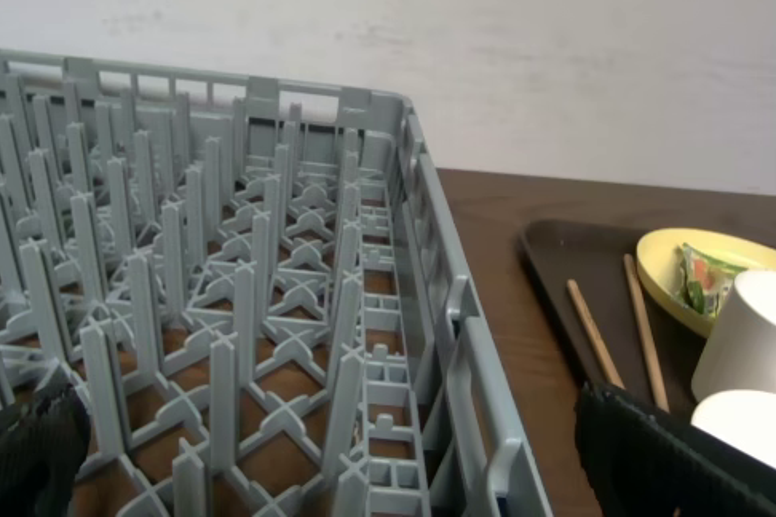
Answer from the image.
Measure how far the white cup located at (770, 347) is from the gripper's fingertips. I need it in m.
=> 0.301m
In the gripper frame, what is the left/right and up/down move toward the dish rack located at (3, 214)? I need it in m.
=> left 0.196m, down 0.056m
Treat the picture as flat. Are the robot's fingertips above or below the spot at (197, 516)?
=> above
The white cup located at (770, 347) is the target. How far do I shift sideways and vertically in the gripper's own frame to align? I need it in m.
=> right 0.238m, down 0.106m
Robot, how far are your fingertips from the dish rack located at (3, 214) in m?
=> 0.294m
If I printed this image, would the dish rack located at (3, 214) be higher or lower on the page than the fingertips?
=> higher
